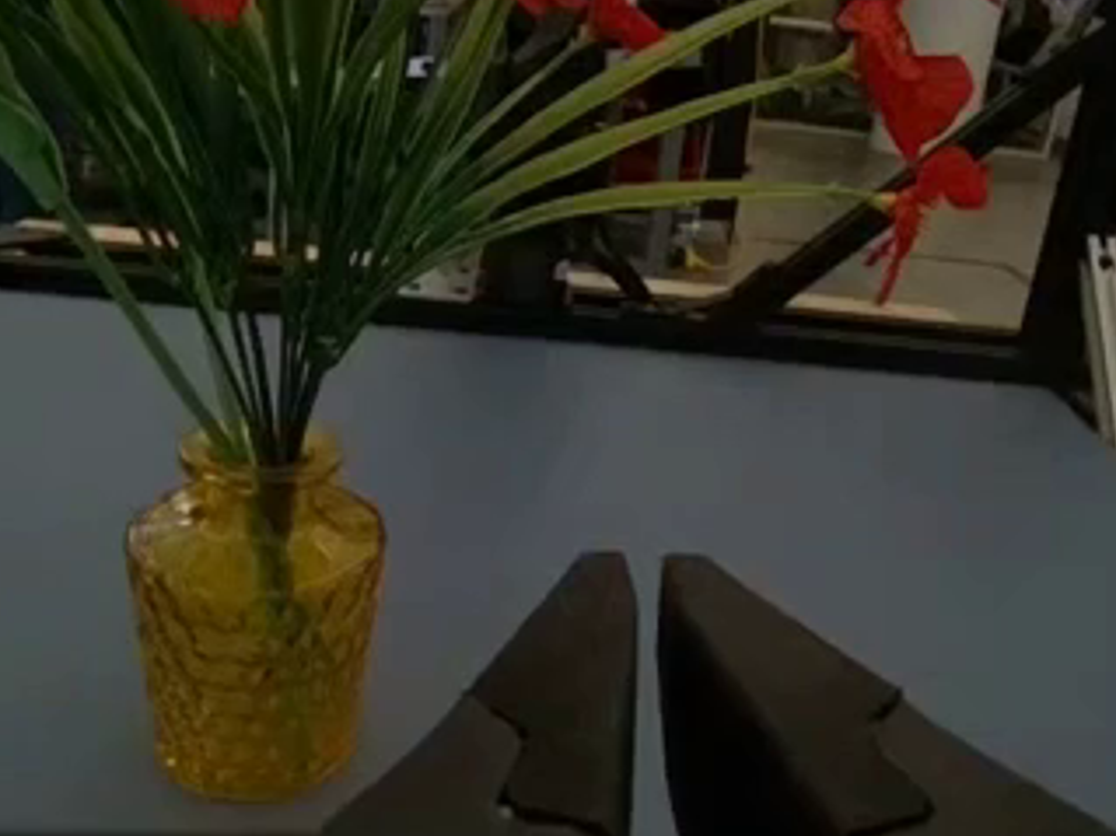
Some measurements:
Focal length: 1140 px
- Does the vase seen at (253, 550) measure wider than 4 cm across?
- yes
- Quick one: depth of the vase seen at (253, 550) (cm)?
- 31.1 cm
